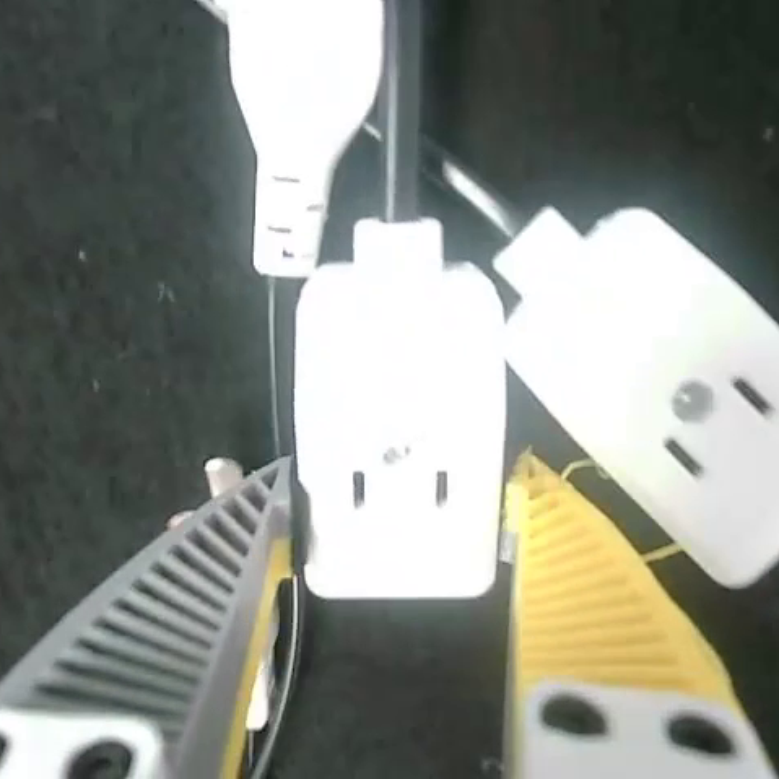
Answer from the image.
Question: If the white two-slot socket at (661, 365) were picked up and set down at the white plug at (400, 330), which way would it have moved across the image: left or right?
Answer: left

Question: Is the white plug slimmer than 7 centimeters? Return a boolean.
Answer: true

